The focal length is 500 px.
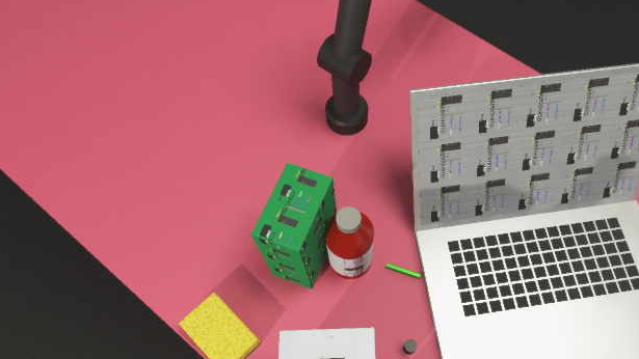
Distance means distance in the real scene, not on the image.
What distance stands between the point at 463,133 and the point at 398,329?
0.926ft

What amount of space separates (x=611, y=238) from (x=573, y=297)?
4.54 inches

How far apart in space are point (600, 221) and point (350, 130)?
1.338 feet

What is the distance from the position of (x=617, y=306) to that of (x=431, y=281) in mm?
261

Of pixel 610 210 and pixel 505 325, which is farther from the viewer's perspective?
pixel 610 210

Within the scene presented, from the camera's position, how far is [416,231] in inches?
28.71

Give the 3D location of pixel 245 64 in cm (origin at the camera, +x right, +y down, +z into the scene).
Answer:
(-12.7, -20.1, 91.1)

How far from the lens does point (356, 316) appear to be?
2.263ft

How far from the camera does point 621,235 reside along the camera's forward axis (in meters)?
0.699

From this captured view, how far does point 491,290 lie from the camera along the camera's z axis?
67.8 centimetres

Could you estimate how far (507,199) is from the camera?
710 mm

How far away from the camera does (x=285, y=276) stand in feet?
2.312

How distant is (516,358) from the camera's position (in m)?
0.634

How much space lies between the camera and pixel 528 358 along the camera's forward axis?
0.633 meters

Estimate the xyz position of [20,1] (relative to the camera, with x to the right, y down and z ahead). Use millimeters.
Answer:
(-550, -329, 1014)
